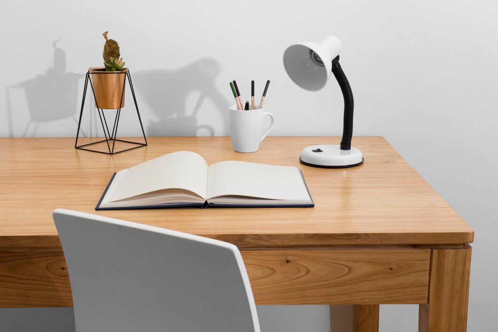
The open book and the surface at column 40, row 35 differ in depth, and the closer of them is the open book.
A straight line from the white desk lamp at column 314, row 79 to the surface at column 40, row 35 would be 2.3 ft long.
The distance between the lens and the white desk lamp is 5.1 ft.
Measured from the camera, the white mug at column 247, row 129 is 5.4 ft away.
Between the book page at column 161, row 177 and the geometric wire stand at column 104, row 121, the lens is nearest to the book page.
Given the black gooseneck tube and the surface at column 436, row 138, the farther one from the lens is the surface at column 436, row 138.
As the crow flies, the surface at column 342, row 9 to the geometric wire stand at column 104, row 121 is 2.1 ft.
